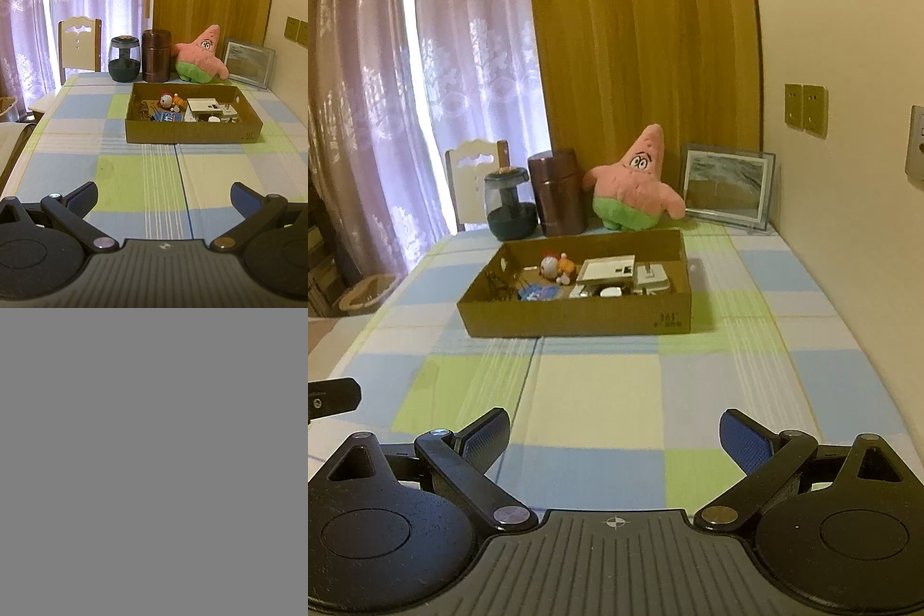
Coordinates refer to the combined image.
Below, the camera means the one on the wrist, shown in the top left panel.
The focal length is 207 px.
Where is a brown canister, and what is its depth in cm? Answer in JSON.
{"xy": [157, 55], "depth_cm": 70.4}
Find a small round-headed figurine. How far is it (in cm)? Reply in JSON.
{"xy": [166, 100], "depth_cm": 58.8}
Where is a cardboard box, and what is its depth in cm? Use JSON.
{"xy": [194, 130], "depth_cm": 47.0}
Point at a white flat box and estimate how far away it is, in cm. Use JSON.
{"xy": [203, 104], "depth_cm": 59.5}
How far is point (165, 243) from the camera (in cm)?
5.9
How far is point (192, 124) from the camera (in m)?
0.46
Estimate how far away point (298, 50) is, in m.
0.58
